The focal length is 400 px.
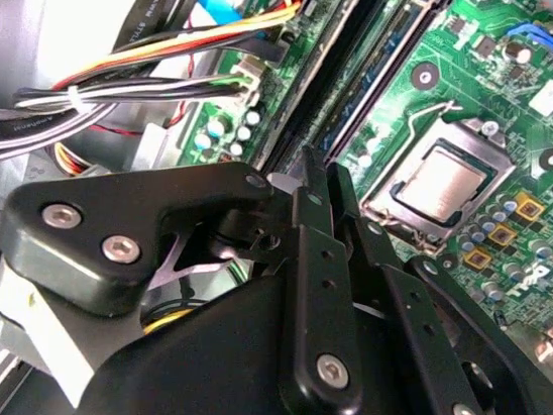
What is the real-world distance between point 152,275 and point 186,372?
0.067ft

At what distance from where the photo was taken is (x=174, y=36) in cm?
12.6

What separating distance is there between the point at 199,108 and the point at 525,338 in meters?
0.228

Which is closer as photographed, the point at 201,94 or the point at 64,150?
the point at 201,94

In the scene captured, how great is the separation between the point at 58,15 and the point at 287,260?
17.6 centimetres

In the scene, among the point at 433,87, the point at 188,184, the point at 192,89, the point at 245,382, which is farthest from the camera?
the point at 433,87

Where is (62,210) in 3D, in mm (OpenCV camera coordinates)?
(-40, 1, 76)

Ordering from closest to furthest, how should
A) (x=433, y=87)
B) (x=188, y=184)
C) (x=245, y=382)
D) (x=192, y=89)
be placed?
(x=245, y=382), (x=188, y=184), (x=192, y=89), (x=433, y=87)

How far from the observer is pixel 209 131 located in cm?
18.9

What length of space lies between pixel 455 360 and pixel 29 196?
9.0 cm

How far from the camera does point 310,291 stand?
0.269 feet

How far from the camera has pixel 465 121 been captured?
175 mm

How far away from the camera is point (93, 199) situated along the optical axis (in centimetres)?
8.2

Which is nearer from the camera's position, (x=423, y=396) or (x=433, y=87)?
(x=423, y=396)

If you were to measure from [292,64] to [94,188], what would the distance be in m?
0.113

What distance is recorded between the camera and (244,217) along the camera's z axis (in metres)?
0.114

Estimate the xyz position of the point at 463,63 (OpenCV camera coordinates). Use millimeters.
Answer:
(79, -61, 165)

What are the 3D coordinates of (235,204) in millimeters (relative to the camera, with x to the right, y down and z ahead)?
(-11, -1, 110)

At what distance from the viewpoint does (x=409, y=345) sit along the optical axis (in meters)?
0.081

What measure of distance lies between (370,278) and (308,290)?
3.3 centimetres

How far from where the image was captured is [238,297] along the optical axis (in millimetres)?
82

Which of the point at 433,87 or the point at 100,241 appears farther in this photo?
the point at 433,87

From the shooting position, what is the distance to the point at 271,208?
12.3 centimetres
